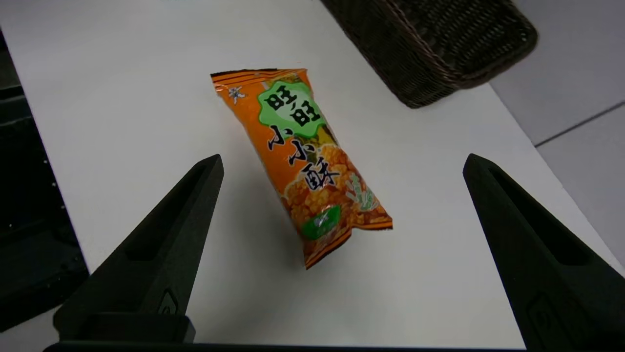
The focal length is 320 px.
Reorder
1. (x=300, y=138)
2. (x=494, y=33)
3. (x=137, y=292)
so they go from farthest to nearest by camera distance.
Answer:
(x=494, y=33)
(x=300, y=138)
(x=137, y=292)

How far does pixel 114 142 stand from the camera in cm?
29.6

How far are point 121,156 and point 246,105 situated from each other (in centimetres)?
12.5

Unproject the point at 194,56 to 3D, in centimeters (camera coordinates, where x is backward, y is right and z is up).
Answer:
(-35.9, -13.6, 13.9)

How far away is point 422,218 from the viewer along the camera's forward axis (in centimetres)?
38.4

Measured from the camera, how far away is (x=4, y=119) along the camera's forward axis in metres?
0.341

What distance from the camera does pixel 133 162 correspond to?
0.295 m

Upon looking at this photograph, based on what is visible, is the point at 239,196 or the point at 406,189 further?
the point at 406,189

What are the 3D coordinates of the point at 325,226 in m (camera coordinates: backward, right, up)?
(-0.290, 0.010, -0.042)

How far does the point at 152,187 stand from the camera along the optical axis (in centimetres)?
29.3

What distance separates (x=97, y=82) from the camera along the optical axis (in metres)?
0.311

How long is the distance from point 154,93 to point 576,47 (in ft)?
1.791

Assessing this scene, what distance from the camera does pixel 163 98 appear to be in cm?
32.8

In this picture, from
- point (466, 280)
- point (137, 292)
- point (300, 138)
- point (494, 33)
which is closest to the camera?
point (137, 292)

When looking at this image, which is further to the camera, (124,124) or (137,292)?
(124,124)

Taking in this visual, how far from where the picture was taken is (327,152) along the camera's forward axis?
0.306 m

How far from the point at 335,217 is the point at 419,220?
5.50 inches

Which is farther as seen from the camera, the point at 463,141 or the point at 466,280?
the point at 463,141

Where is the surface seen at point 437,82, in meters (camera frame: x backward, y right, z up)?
(-0.356, 0.137, 0.110)

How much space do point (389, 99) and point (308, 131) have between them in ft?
0.601

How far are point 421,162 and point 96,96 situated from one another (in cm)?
37.3

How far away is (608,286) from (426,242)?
0.311m

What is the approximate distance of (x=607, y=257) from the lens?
47.4 centimetres
